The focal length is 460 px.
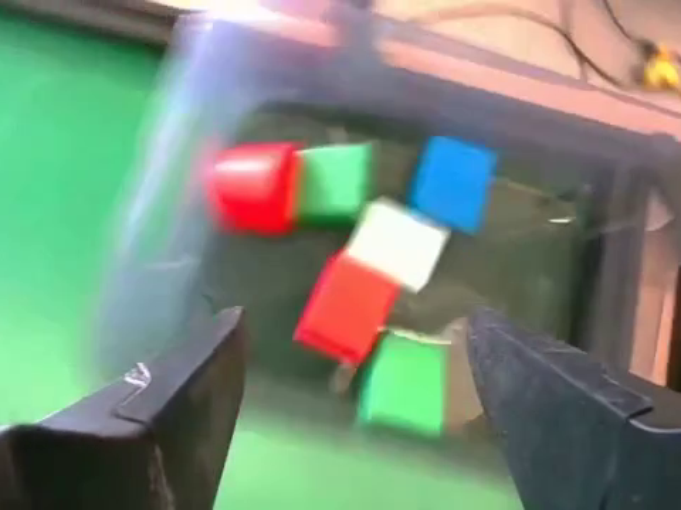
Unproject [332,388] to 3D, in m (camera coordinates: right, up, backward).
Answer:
(-0.004, -0.061, -0.211)

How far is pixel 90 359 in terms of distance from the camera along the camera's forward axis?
201mm

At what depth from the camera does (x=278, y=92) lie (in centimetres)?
22.2

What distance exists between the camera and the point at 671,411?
0.063 metres

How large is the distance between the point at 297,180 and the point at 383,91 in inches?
2.69

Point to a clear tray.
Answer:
(441,269)

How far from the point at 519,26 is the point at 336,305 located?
18.5cm

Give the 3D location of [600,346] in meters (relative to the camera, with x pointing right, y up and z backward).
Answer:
(0.121, -0.043, -0.217)

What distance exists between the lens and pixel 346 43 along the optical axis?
21.9 centimetres

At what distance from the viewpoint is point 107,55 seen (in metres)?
0.219

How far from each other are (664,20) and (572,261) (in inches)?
6.07

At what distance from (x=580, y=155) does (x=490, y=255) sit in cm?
7.1

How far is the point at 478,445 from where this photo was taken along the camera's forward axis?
0.710ft

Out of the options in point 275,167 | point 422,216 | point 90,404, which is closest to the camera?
point 90,404

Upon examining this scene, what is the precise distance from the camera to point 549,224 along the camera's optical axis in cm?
23.3

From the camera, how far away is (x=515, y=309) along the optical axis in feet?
0.744

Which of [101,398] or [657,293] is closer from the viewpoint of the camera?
[101,398]

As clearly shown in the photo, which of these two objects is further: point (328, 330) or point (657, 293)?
point (657, 293)
